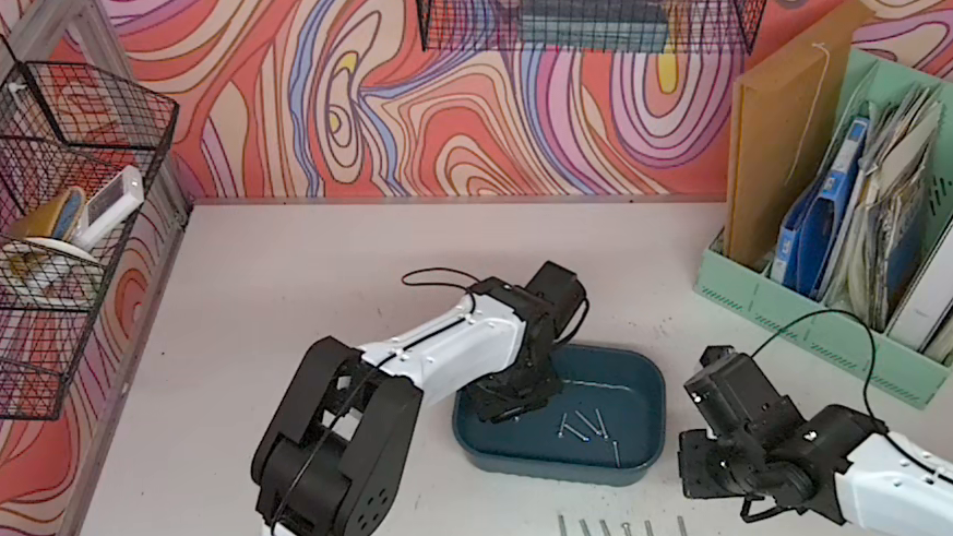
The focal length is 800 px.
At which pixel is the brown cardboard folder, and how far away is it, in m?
(779, 110), 0.886 m
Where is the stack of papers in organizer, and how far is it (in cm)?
(900, 127), 95.0 cm
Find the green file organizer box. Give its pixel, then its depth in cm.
(889, 219), 91.0 cm
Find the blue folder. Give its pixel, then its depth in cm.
(807, 240), 99.4 cm
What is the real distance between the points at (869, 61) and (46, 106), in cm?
97.5
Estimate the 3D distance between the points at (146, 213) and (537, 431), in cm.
68.1
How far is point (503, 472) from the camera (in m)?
0.933
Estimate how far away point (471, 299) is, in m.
0.724
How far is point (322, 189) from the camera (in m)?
1.255
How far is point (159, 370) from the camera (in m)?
1.056
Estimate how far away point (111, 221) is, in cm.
75.5
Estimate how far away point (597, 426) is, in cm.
98.0
